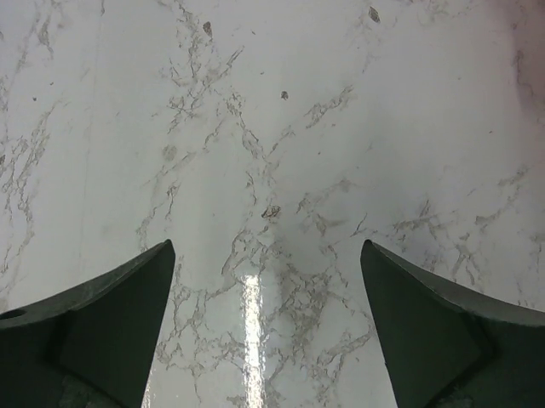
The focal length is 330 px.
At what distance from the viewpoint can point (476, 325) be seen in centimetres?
6.7

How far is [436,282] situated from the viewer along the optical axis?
96 millimetres

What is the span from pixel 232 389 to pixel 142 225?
0.428 feet

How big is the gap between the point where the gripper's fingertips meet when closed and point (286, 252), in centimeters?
6.4

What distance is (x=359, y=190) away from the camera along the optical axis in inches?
8.05

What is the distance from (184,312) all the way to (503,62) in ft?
0.827

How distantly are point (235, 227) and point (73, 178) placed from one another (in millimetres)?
158

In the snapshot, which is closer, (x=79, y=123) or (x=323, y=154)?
(x=323, y=154)

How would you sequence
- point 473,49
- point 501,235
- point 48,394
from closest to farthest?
1. point 48,394
2. point 501,235
3. point 473,49

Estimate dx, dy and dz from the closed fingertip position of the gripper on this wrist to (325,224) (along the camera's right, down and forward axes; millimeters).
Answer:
(36, -8, 58)

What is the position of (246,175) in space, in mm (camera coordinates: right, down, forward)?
(-17, -20, 230)

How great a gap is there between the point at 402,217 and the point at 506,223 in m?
0.053

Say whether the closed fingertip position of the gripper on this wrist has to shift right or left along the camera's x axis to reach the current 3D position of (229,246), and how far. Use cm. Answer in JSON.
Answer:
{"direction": "left", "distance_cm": 2.6}

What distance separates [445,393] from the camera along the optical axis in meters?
0.080

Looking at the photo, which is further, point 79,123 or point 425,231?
point 79,123

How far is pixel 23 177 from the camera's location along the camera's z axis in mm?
299

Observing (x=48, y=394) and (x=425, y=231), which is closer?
(x=48, y=394)

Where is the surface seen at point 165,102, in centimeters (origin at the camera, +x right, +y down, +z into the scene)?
(-8.4, -8.2, 26.5)

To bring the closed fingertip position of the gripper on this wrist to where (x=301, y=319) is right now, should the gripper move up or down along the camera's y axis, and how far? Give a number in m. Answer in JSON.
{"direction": "down", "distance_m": 0.048}

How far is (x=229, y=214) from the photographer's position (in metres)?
0.228

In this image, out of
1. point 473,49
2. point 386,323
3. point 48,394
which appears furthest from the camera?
point 473,49

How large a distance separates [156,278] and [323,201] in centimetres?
11.7

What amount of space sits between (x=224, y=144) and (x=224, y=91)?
42 mm

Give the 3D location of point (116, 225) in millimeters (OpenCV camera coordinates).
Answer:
(-119, 16, 256)

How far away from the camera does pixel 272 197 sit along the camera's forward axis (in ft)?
0.725

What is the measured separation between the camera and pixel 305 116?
225mm

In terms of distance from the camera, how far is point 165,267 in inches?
5.46
